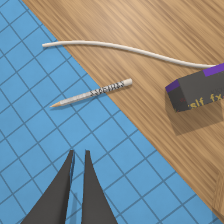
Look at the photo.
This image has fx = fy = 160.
> Say whether I should move up or down, in my camera's view, to point at the box near 204,86.
Up
> Say whether I should move up or down, in my camera's view, to point at the pencil.
Up
> Which way to the pencil from the tool tip, left or right?
Right
